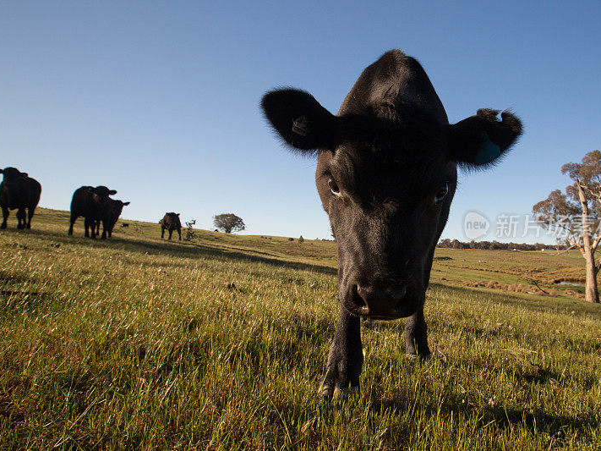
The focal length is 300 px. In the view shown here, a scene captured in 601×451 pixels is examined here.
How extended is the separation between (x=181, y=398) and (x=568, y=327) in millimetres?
8841

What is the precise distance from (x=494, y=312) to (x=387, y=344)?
5.57 metres

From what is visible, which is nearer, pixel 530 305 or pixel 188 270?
pixel 188 270

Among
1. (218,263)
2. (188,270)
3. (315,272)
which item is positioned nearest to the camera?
(188,270)

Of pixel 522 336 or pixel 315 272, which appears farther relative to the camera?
pixel 315 272

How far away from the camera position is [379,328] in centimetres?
448

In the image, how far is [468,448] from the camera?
1.70 metres

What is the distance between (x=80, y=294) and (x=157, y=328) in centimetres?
174

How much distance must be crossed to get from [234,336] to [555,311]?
45.5 ft

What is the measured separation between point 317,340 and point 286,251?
4381 cm

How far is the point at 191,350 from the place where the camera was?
2.68m

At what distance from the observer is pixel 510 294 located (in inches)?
836

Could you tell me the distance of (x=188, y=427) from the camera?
1620 millimetres

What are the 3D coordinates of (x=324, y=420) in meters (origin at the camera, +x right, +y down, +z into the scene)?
(0.15, 1.19, 1.82)

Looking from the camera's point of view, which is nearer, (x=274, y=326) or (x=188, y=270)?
(x=274, y=326)

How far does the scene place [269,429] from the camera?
5.63 ft

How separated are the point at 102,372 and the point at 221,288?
135 inches

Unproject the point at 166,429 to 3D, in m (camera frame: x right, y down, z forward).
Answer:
(-0.71, 1.09, 1.64)

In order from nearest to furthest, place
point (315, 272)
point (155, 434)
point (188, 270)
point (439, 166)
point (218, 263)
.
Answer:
point (155, 434)
point (439, 166)
point (188, 270)
point (218, 263)
point (315, 272)

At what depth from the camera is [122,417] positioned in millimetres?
1653

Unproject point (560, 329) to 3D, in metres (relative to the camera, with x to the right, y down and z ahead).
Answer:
(5.82, 2.32, 6.41)

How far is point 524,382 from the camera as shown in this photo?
292cm

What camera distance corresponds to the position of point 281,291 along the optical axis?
20.9 feet
